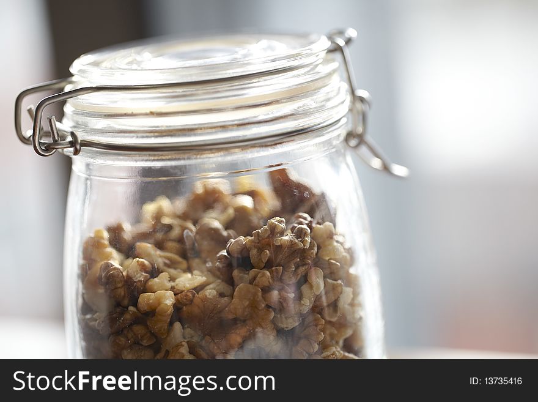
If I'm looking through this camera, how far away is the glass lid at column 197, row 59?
0.37 meters
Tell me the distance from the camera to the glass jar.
0.35 meters
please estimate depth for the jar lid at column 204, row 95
0.33 meters
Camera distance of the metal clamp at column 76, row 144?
0.35 meters
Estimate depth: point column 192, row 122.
0.34 meters
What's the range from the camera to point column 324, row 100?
0.35 meters
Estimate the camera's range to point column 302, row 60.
0.35 meters
